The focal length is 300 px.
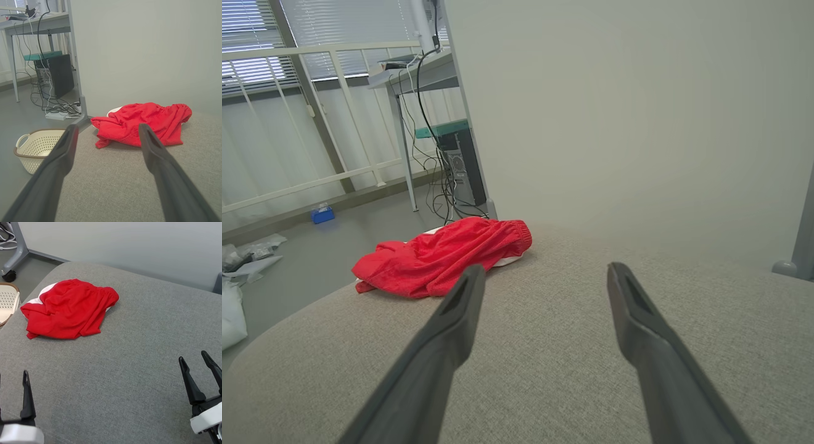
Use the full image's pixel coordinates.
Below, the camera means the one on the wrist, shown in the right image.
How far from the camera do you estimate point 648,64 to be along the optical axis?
57.6 centimetres

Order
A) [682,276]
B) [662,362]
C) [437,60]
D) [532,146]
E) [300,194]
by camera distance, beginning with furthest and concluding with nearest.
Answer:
[300,194] > [437,60] > [532,146] > [682,276] > [662,362]

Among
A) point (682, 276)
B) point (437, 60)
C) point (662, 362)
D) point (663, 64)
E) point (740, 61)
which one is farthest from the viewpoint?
point (437, 60)

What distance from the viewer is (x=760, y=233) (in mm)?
515

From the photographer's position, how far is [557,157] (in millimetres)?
843

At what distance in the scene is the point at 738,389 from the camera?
176mm

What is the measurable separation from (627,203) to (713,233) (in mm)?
201

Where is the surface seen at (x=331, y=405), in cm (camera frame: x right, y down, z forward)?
(-15.6, 15.4, 25.1)

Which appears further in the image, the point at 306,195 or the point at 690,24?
the point at 306,195

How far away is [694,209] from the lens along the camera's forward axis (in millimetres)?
596

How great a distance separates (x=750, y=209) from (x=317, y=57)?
8.656ft

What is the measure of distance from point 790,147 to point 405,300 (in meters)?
0.60

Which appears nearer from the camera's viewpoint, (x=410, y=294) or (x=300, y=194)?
(x=410, y=294)

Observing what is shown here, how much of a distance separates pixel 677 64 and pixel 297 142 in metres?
2.42

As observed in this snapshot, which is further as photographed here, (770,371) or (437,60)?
(437,60)

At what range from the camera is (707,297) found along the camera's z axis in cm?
27.0

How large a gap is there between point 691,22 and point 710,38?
0.144 feet

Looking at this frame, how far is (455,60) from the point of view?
1.04 metres

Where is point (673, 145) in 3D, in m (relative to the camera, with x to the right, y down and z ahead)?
(0.305, -0.151, 0.588)

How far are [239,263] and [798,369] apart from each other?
206.6cm

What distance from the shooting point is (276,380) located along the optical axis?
0.30 metres

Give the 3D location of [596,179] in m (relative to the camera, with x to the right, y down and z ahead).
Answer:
(0.200, -0.106, 0.767)

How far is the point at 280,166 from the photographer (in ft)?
7.01
